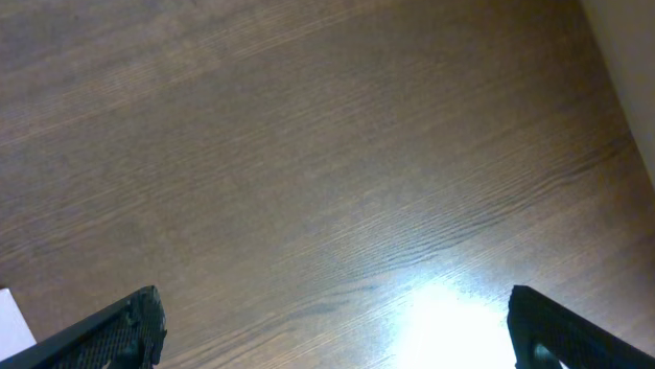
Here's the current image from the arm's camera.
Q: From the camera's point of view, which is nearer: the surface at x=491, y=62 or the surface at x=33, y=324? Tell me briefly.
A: Looks like the surface at x=33, y=324.
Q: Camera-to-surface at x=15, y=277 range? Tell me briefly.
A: Roughly 30.6 cm.
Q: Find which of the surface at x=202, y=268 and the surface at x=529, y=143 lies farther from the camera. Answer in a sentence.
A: The surface at x=529, y=143 is farther.
